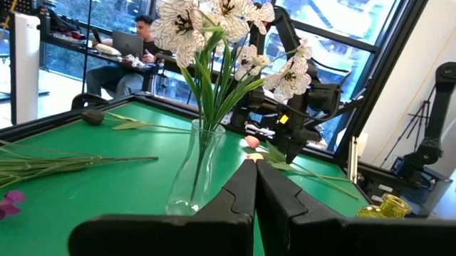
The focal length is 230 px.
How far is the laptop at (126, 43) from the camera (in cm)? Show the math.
True size ≈ 28.3 cm
Edges: (112, 42), (142, 46)
Size in the image = sqrt((142 - 112)^2 + (46 - 42)^2) = 30 px
Distance = focal length * true size / size in the image = 230 * 28.3 / 30 = 217.0 cm
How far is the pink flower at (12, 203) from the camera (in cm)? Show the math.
True size ≈ 2.7 cm
Edges: (12, 190), (12, 214)
Size in the image = 214 - 190 = 24 px
Distance = focal length * true size / size in the image = 230 * 2.7 / 24 = 25.9 cm
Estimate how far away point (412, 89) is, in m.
2.877
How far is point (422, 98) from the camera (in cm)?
289.8
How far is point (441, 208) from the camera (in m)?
2.743
